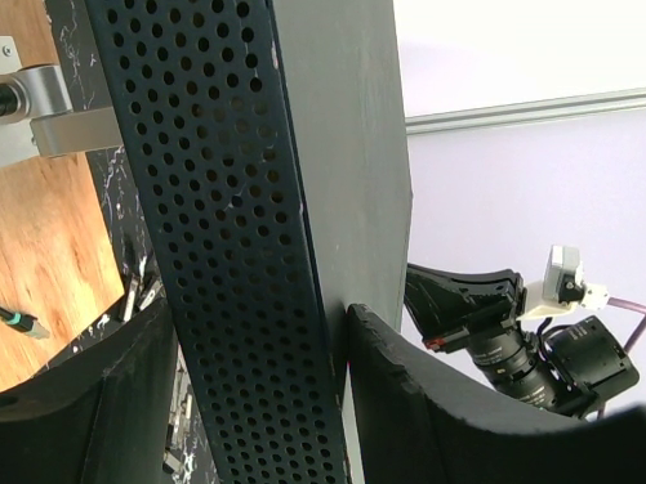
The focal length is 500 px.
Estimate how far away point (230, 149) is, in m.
0.110
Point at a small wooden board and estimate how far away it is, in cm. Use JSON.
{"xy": [17, 234], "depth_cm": 41.6}
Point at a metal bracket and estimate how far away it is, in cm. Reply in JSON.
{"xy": [5, 113], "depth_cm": 36.1}
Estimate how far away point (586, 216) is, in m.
0.917
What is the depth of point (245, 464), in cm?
15.0
